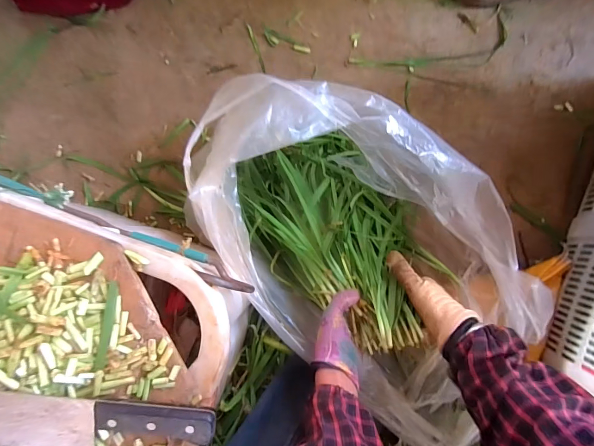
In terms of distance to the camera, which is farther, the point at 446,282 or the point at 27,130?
the point at 27,130

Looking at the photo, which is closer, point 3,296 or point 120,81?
point 3,296

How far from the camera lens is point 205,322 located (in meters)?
0.321

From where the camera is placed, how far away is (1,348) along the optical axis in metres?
0.304

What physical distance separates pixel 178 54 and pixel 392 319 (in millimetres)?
651

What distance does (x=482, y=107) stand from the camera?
641 millimetres

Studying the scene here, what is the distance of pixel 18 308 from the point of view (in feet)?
1.020

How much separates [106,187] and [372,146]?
57.0cm

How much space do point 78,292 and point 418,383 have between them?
48.6 cm

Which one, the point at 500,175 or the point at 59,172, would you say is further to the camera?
the point at 59,172

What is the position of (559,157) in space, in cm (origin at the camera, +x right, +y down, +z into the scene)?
(46.6, -11.7, 61.9)

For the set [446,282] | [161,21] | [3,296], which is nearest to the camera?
[3,296]

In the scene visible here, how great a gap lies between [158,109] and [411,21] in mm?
526

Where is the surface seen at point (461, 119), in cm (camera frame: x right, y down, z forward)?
(30.5, -19.1, 64.3)

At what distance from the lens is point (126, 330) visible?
12.20 inches

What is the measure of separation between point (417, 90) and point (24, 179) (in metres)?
0.840

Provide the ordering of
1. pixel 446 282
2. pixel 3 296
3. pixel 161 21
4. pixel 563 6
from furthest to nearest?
pixel 161 21 → pixel 563 6 → pixel 446 282 → pixel 3 296

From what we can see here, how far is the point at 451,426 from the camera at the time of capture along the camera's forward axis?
0.551 metres

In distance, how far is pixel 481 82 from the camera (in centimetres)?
64.2

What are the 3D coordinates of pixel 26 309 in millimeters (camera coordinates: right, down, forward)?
(-241, 77, 309)

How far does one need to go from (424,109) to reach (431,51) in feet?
0.357

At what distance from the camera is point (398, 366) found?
0.586 m

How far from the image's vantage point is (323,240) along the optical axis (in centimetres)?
52.0
